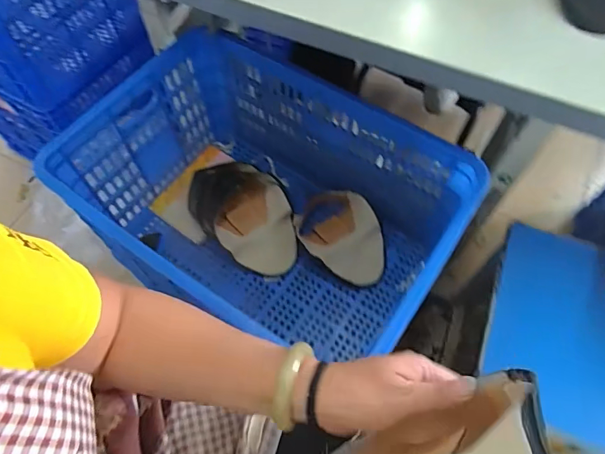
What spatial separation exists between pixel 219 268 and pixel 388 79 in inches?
29.56

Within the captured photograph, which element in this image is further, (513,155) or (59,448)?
(513,155)

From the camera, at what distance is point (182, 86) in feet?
2.79

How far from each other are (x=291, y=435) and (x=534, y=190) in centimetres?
111.3

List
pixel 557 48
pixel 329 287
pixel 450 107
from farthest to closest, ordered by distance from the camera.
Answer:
pixel 450 107, pixel 329 287, pixel 557 48

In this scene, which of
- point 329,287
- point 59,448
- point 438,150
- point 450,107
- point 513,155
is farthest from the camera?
point 450,107

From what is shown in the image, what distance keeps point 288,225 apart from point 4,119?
85.0 cm

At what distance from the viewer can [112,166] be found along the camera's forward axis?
78.6 cm

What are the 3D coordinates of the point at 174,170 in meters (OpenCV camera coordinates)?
(-0.288, -0.128, 0.978)

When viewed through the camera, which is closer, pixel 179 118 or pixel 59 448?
pixel 59 448

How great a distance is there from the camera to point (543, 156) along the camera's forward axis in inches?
47.01

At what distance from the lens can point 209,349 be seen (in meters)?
0.36

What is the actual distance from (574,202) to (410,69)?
0.94 m

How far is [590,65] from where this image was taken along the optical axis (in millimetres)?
509

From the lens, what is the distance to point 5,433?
0.676 ft

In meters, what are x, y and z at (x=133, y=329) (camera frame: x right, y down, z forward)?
(-0.146, 0.088, 0.374)

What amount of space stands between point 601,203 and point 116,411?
130.2cm

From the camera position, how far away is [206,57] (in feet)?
2.76

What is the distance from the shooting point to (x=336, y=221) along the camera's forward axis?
91.2 centimetres

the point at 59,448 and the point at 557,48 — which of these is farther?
the point at 557,48

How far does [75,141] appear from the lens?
0.70 meters

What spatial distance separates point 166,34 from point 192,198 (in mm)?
351

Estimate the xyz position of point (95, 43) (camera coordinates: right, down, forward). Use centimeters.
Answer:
(-48.8, -43.3, 102.5)
